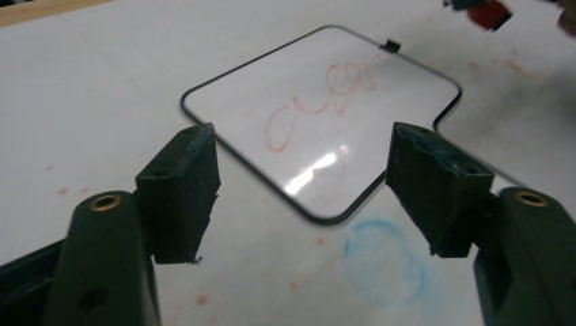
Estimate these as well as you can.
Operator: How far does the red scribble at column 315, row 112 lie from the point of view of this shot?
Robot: approx. 23.3 cm
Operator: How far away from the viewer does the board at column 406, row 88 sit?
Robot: approx. 26.3 cm
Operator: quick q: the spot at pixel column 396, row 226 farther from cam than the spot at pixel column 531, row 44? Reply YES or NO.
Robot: NO
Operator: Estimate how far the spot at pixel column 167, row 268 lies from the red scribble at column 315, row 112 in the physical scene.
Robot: approx. 15.1 cm
